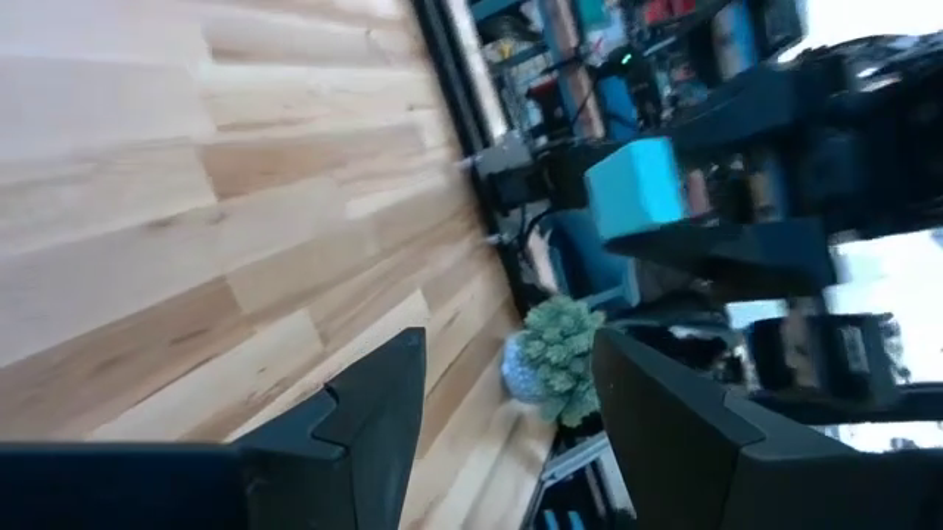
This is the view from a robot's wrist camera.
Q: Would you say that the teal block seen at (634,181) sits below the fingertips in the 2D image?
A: No.
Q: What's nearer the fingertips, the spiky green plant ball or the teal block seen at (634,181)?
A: The teal block.
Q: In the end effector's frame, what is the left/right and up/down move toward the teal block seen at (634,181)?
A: Right: 5.1 cm, up: 2.4 cm.
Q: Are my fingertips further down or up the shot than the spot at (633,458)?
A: Up.
